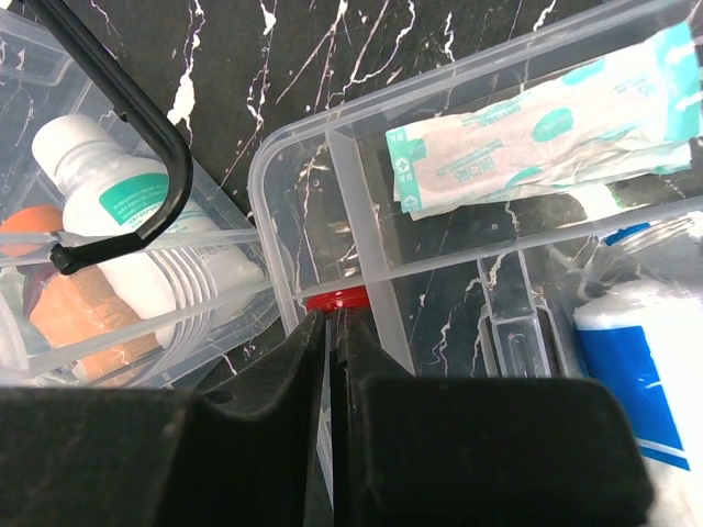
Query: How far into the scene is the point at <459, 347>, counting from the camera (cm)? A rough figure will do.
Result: around 16cm
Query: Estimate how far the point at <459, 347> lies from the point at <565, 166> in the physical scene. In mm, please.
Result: around 73mm
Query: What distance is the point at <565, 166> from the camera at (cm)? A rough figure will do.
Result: around 13cm
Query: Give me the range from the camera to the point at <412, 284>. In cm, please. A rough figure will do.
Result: around 16cm
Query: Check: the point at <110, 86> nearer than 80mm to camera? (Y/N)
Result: N
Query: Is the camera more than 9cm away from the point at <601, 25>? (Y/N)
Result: Y
